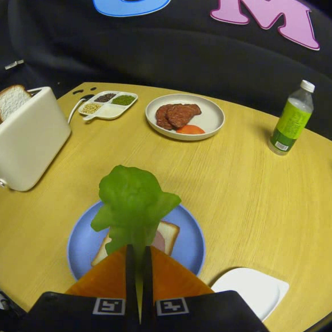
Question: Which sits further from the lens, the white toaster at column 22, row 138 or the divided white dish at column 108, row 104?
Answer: the divided white dish

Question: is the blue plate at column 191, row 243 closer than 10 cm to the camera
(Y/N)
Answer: N

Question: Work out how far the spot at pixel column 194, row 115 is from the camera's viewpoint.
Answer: 47.5 cm

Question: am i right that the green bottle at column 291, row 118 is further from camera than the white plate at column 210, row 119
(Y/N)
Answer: N

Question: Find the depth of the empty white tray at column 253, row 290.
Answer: 19.4 cm

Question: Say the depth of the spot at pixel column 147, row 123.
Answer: 45.5 cm

